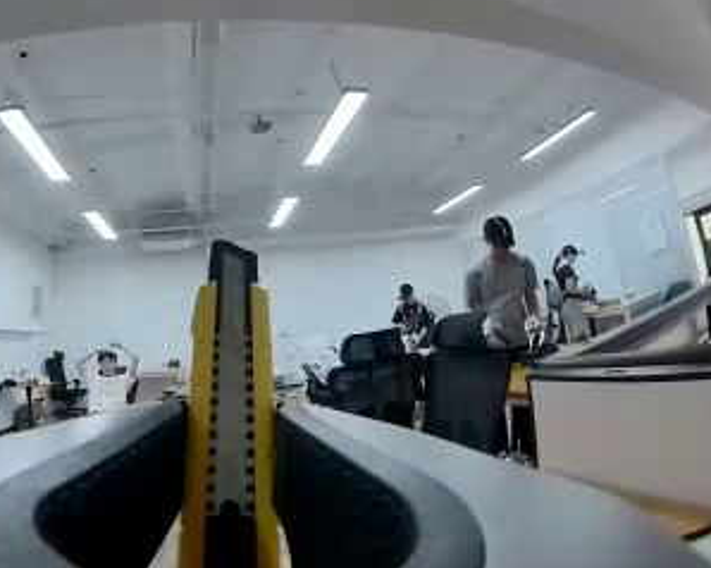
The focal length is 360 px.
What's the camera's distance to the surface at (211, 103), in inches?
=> Approximately 125.2 inches.
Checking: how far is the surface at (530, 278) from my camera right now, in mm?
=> Approximately 2679 millimetres.
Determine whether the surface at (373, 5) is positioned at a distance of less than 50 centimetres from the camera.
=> No.
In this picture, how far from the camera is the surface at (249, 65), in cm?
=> Approximately 298.8 centimetres.
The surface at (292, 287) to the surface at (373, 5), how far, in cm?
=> Approximately 558.9 centimetres.
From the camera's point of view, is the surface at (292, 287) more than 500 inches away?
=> No.
